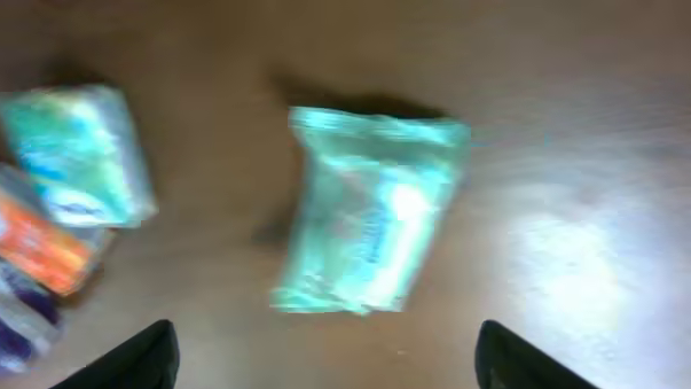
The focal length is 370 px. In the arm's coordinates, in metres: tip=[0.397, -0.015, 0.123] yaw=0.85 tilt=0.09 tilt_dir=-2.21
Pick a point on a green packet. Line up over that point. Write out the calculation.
Green packet: pixel (386, 161)
Where the gripper would land: (341, 190)
Offset right in the picture ≈ 0.022 m
Offset up in the picture ≈ 0.016 m
Picture right, in the arm's axes = (cos(yaw), sin(yaw)) = (cos(0.85), sin(0.85)) = (0.660, 0.751)
Picture up, in the arm's axes = (-sin(yaw), cos(yaw)) = (-0.751, 0.660)
Move = offset right × picture right + offset up × picture up = 0.022 × (0.660, 0.751) + 0.016 × (-0.751, 0.660) = (0.003, 0.027) m
Target = tip + move = (0.397, -0.015) + (0.003, 0.027) = (0.400, 0.012) m
Distance to move = √(0.003² + 0.027²) = 0.027 m
Lined up before the move (within 0.02 m)? 0.027 ≥ 0.02, so no
